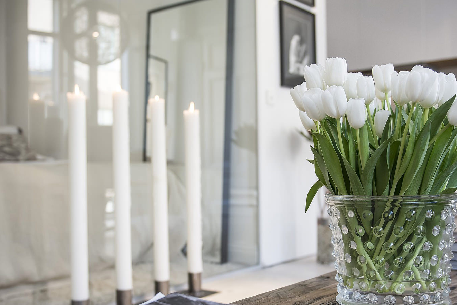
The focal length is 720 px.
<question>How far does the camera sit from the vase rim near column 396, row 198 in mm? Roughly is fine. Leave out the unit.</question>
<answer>1042</answer>
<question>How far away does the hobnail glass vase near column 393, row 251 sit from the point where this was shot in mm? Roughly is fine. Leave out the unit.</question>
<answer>1051</answer>
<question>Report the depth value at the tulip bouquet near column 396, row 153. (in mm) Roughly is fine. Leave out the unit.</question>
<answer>1082</answer>
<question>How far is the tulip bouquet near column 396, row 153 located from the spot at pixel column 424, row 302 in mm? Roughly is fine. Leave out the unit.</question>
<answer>224</answer>
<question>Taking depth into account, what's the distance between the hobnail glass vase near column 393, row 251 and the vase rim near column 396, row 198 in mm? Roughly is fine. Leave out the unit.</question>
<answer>78</answer>
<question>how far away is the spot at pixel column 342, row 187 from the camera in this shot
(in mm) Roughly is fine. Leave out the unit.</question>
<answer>1109</answer>
